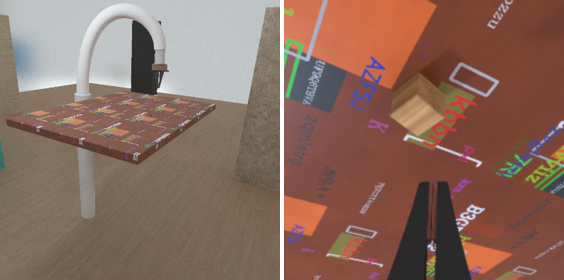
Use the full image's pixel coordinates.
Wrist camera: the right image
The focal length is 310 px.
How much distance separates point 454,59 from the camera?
17.3 cm

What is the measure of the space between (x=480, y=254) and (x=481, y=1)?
0.27 m

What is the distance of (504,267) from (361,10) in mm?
322

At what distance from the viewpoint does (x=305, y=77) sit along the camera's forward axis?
0.19 meters

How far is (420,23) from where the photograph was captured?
159 millimetres

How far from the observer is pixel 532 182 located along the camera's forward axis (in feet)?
0.82

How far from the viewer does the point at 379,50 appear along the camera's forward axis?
0.561ft

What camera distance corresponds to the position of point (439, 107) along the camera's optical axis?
0.577ft

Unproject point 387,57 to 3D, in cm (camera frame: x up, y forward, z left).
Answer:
(4.5, 17.4, 2.0)

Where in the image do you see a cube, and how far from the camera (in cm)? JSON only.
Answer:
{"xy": [418, 105], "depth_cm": 16.9}

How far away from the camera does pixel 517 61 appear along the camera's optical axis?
17.1 centimetres

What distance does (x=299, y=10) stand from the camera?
0.16 meters

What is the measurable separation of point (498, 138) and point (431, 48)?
0.272 feet

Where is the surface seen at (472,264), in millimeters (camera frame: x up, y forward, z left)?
(-141, 361, -55)

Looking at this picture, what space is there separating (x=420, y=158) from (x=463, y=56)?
0.09 meters
